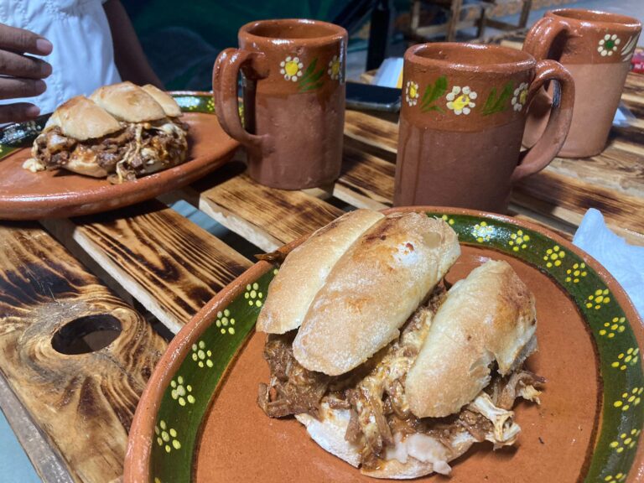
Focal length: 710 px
i need the depth for the clay mug at column 473, row 123
In cm, please. A rough figure will do. Number only.

45

